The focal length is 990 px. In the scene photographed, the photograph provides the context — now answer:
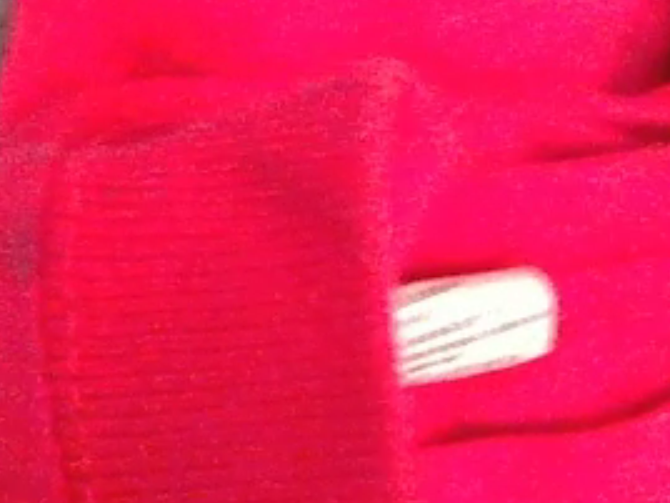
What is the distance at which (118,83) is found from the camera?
0.11m

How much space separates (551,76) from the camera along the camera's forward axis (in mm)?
138

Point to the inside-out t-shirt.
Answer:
(218, 396)

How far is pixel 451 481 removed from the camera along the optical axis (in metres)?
0.14

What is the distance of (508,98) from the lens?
0.439 feet

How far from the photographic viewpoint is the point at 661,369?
0.15m

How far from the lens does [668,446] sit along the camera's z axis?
0.15m

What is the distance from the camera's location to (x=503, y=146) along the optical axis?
0.439ft

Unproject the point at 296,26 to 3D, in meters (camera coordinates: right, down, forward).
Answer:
(-0.005, -0.027, 0.117)

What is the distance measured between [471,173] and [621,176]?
21 mm

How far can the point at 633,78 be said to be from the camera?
0.14 m

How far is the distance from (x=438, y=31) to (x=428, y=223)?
0.02m

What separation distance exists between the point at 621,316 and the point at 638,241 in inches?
0.42

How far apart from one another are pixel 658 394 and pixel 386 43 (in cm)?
6.6

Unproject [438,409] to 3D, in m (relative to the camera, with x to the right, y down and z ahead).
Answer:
(0.013, 0.021, 0.135)
